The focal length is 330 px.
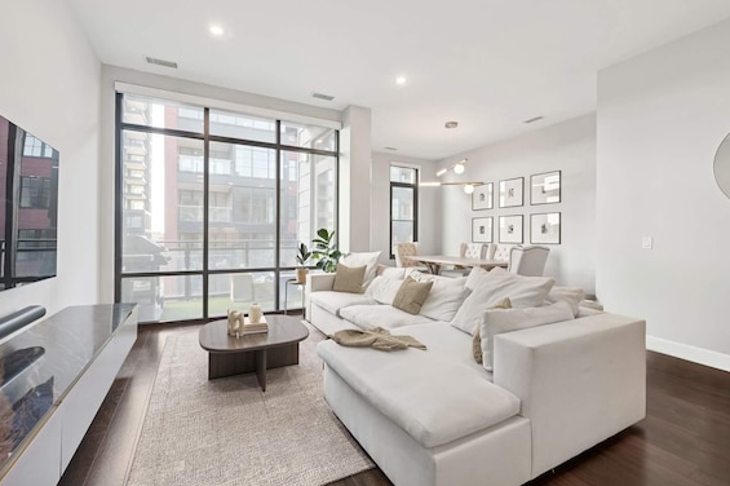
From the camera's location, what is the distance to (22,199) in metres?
1.93

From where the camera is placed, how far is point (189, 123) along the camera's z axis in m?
4.42

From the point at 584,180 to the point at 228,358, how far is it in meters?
5.81

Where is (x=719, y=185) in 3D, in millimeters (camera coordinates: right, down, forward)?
(3136, -513, 3015)

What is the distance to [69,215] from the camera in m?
2.87

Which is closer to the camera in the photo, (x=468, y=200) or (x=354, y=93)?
(x=354, y=93)

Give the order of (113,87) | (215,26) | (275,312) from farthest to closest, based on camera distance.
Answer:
1. (275,312)
2. (113,87)
3. (215,26)

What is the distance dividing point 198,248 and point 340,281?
6.60 ft

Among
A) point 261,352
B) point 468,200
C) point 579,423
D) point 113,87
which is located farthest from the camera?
point 468,200

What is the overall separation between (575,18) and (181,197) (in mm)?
4766

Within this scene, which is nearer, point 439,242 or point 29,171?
point 29,171

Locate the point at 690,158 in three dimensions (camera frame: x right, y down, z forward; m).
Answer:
(3.07, -0.80, 3.20)

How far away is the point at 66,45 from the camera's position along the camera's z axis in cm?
276

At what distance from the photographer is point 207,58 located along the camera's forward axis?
3.68 m

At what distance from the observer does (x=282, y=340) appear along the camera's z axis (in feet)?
8.74

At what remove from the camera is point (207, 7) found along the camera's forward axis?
283cm

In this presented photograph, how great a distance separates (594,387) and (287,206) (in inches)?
168

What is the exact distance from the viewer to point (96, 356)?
6.04 feet

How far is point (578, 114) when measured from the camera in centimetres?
540

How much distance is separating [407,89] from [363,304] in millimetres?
2914

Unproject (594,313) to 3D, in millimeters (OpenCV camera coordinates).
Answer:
(1530, 467, 2268)

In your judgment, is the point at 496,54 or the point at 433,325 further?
the point at 496,54

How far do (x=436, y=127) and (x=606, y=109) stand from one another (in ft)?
8.87
